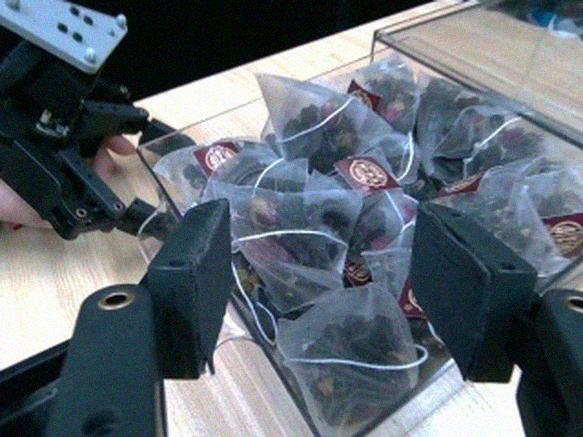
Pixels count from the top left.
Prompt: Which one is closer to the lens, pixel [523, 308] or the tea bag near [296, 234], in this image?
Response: Pixel [523, 308] is closer.

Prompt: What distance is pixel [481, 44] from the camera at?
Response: It's roughly 281 millimetres from the lens.

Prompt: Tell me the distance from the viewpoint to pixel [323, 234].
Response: Approximately 138 millimetres.

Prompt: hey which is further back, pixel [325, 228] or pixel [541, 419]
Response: The farther one is pixel [325, 228].

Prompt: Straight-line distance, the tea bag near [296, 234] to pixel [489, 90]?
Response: Around 113 millimetres.

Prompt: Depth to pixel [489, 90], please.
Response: Maybe 174 millimetres.

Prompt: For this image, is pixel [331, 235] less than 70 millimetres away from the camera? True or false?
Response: False

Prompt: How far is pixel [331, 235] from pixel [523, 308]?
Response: About 73 millimetres apart.

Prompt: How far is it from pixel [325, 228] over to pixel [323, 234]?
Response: About 4 millimetres, straight-line.

